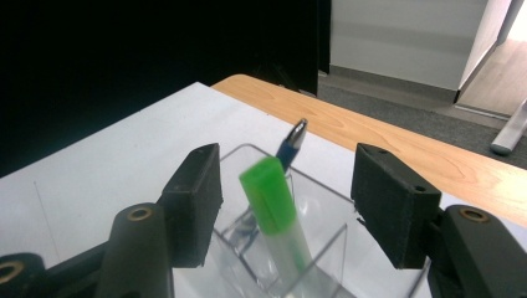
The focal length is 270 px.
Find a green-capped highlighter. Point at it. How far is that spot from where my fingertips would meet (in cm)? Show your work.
Where the fingertips would meet: pixel (284, 164), depth ≈ 11.2 cm
Green-capped highlighter: pixel (264, 183), depth ≈ 13.7 cm
Forward = object depth − fingertip depth = 13.7 − 11.2 = 2.5 cm
Right of the fingertips ≈ -0.8 cm
Down from the fingertips ≈ 1.1 cm
Distance = √(forward² + right² + down²) = √(2.5² + (-0.8)² + 1.1²) = 2.8 cm
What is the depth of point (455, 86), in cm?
133.9
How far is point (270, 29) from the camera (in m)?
1.24
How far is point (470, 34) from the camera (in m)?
1.18
